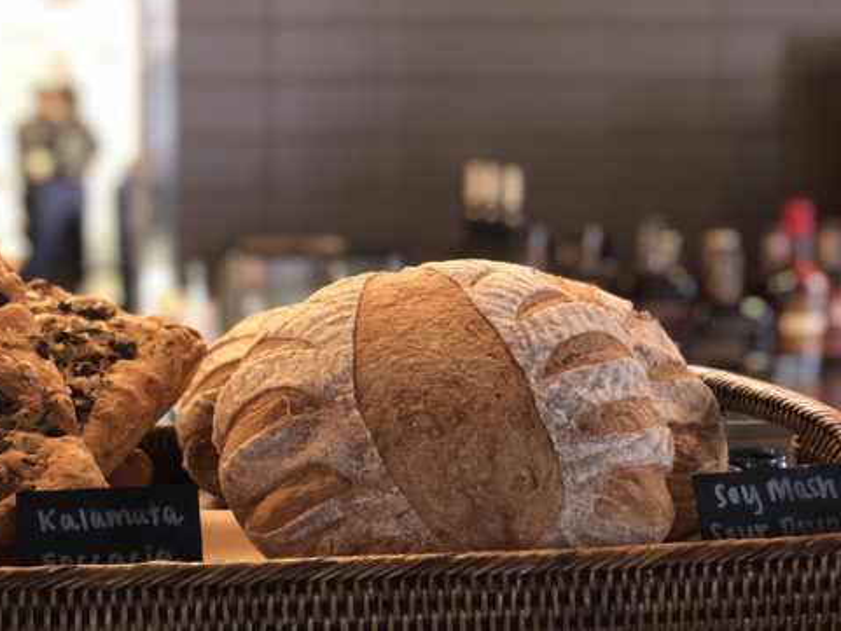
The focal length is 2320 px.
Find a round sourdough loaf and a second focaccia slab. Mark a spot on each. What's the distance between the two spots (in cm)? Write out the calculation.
Round sourdough loaf: at (458, 418), depth ≈ 124.5 cm
Second focaccia slab: at (114, 366), depth ≈ 136.8 cm
Offset in the image plane ≈ 19.4 cm
Depth offset = 136.8 - 124.5 = 12.3 cm
Total distance = √(offset in the image plane² + depth offset²) = √(19.4² + 12.3²) = 23.0 cm
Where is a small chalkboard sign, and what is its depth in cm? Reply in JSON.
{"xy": [109, 525], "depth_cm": 121.3}
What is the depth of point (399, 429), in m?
1.25
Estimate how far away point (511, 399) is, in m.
1.25
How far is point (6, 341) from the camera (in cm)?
129.0
